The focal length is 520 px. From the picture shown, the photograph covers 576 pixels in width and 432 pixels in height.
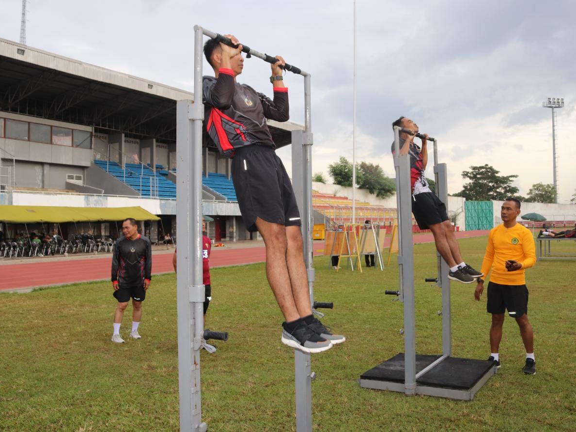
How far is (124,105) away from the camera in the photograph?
35.3m

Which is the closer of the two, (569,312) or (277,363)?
(277,363)

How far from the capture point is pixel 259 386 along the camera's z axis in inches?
207

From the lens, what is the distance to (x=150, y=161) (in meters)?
40.9

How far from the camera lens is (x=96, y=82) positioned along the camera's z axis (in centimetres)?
3145

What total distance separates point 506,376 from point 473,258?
17.2 m

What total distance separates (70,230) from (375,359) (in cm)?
2846

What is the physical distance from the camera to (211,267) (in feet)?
64.4

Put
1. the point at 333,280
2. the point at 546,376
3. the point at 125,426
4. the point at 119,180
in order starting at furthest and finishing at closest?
1. the point at 119,180
2. the point at 333,280
3. the point at 546,376
4. the point at 125,426

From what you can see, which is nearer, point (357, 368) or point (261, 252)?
point (357, 368)

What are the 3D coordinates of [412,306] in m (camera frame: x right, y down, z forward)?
(1.28, 0.93, 5.31)

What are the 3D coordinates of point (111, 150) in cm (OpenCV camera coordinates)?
(-1334, -493, 3921)

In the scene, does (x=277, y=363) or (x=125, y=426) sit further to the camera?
(x=277, y=363)

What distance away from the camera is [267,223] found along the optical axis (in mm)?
3038

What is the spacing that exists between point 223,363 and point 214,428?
6.55 feet

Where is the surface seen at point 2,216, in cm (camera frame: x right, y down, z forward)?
(-1267, 1, 2303)

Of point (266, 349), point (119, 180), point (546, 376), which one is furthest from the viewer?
point (119, 180)

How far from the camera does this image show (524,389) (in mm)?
5111

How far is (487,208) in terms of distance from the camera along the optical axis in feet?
238

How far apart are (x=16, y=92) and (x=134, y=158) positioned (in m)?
10.5

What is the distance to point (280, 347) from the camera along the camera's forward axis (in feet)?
22.7

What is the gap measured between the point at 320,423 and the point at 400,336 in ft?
12.0

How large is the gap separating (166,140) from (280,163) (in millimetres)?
41064
